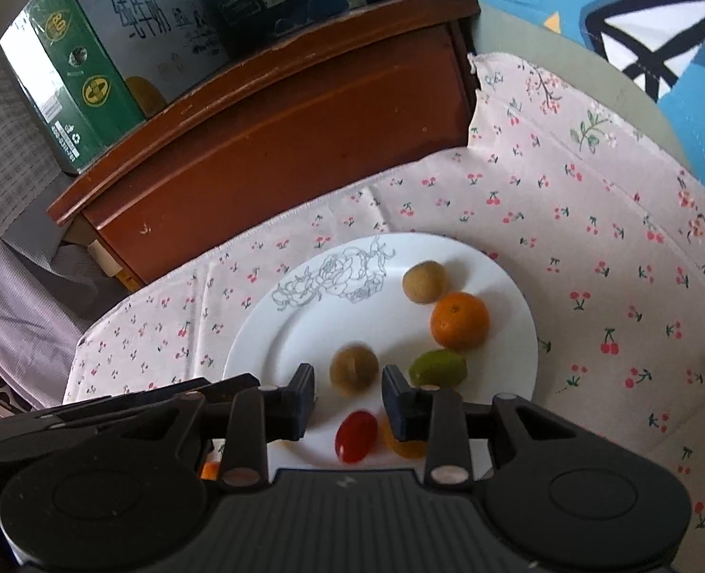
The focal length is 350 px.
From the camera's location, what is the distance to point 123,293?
0.559 m

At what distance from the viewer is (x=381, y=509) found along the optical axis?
48 mm

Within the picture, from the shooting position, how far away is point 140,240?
1.146 feet

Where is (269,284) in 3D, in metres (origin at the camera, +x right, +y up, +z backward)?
(-0.073, 0.002, -0.305)

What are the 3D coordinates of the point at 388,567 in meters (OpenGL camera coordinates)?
(0.005, -0.038, -0.036)

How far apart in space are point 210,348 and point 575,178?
0.316 metres

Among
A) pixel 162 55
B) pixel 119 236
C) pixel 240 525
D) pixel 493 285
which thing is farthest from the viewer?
pixel 119 236

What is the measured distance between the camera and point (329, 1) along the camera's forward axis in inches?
14.28

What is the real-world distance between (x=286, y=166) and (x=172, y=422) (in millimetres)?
295

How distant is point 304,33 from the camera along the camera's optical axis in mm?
233

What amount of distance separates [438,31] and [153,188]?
31.6cm

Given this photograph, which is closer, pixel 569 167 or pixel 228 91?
pixel 569 167

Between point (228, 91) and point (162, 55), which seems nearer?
point (228, 91)

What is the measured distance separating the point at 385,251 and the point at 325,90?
0.515 feet

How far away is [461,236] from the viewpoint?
0.861 ft

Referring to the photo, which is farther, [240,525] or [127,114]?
[127,114]

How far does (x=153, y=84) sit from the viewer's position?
263mm

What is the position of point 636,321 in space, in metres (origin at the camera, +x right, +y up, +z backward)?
(0.171, -0.021, -0.162)

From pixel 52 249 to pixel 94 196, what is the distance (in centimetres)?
27.9

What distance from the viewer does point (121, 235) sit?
33.9cm

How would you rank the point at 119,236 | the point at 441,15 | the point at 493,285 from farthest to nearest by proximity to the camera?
the point at 119,236 → the point at 441,15 → the point at 493,285

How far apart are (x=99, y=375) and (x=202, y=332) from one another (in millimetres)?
168

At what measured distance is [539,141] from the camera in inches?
9.10
